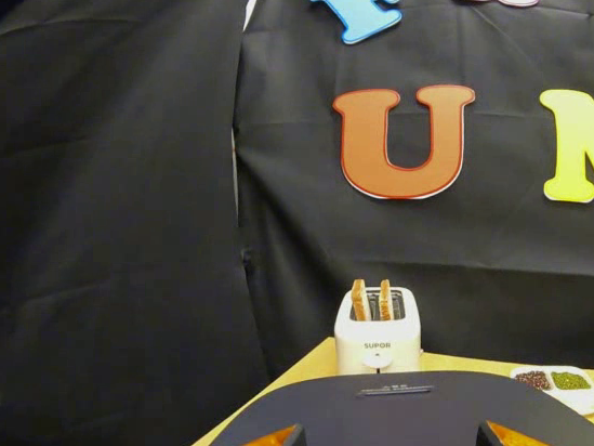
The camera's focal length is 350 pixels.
I need to know which of the spot at x=305, y=151 and the spot at x=469, y=202 is farther from the camera.
(a) the spot at x=305, y=151
(b) the spot at x=469, y=202
=> a
I need the actual distance from the spot at x=350, y=372 to the spot at x=340, y=235, not the on-screen one.
(a) 408 mm
(b) 204 mm
=> a
How far would I have to move to get from the spot at x=166, y=363 to the spot at x=517, y=175 in a straight line?
(a) 914 mm
(b) 1666 mm
=> a
Report the depth value at the spot at x=148, y=238.
(a) 1125 mm
(b) 728 mm
(c) 2688 mm
(d) 1739 mm
=> b
